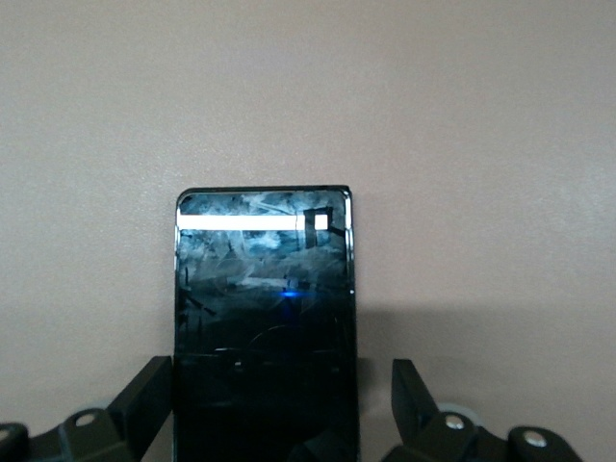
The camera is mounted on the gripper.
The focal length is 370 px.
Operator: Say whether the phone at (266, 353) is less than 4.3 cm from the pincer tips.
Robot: yes
